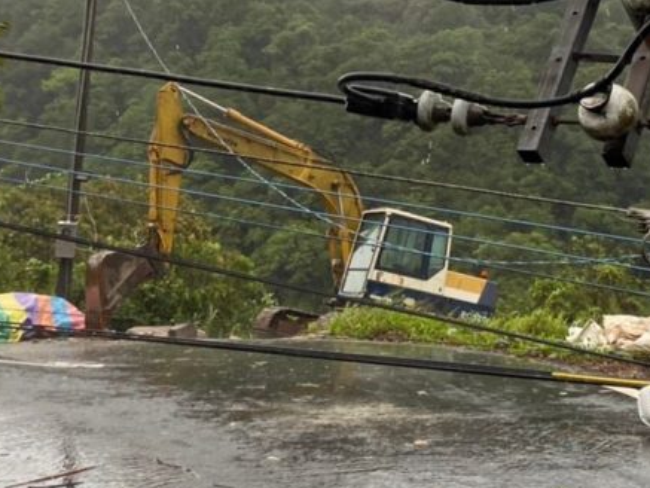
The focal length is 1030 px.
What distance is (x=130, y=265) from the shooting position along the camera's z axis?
1843 centimetres

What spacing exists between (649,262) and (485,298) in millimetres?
16583

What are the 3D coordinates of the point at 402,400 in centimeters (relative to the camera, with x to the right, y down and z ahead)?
(66, 130, 887)

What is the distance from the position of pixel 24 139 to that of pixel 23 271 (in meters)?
15.2

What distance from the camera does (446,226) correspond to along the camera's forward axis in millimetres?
20864

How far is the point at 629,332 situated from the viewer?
12980mm

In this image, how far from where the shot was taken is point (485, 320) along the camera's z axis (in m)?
18.7

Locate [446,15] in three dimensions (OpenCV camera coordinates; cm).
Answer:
(645, -1208, 5351)

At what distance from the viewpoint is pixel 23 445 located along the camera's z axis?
682 cm

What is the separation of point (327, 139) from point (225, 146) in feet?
85.2

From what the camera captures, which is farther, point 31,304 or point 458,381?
point 31,304

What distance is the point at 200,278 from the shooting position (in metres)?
29.1

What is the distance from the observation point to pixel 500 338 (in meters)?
14.2

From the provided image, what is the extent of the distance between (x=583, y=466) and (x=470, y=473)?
2.65 ft

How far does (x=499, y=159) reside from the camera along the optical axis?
135 ft

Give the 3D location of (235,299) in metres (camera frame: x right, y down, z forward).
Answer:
(-2.29, 1.41, 27.90)

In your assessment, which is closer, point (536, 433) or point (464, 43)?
point (536, 433)

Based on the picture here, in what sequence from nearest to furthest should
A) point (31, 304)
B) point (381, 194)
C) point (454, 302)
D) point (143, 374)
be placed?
1. point (143, 374)
2. point (31, 304)
3. point (454, 302)
4. point (381, 194)

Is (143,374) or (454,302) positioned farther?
(454,302)

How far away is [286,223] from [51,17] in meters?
19.5

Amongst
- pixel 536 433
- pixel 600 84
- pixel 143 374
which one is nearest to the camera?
pixel 600 84

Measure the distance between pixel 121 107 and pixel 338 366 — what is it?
1582 inches

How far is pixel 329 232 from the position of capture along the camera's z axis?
2027 centimetres
